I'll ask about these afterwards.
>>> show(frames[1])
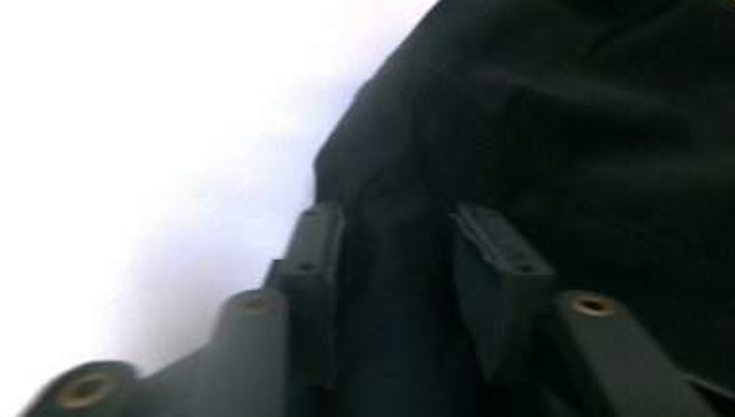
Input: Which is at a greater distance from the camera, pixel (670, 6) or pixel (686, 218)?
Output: pixel (670, 6)
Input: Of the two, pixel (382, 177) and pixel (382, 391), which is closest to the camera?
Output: pixel (382, 391)
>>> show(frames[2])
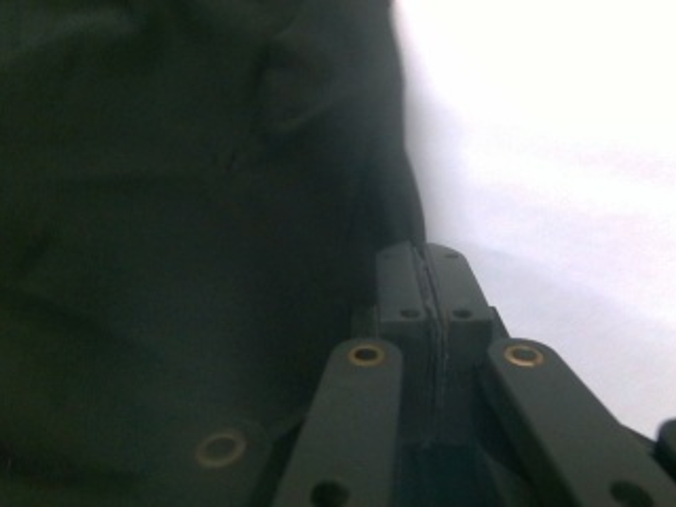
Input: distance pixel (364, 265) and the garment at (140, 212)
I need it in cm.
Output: 9.2
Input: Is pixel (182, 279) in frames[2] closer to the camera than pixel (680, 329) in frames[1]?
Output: No
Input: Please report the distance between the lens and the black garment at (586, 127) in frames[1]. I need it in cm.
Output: 14.5
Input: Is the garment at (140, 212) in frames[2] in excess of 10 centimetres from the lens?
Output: Yes
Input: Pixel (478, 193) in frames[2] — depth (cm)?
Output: 13.8
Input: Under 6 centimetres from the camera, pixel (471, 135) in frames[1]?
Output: No
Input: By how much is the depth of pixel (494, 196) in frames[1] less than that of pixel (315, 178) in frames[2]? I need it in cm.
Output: 3.6
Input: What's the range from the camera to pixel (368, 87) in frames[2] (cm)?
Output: 17.9
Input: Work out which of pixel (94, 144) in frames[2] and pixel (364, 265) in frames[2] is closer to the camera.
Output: pixel (364, 265) in frames[2]
